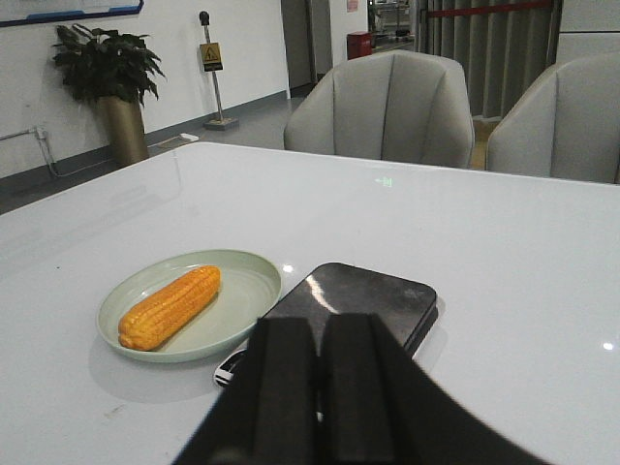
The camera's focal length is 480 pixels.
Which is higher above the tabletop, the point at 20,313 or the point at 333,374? point at 333,374
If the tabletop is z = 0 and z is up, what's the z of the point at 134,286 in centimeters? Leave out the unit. 1.9
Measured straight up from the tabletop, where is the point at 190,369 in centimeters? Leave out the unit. 0.0
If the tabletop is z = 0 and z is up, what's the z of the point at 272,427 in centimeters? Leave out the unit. 24.8
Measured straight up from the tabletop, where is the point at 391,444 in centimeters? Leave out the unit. 24.5
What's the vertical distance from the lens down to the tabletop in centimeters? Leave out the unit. 30.8
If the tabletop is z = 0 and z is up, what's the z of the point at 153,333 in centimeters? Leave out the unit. 2.9
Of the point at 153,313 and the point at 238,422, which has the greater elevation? point at 238,422
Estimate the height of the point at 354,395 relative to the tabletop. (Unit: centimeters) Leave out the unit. 24.4
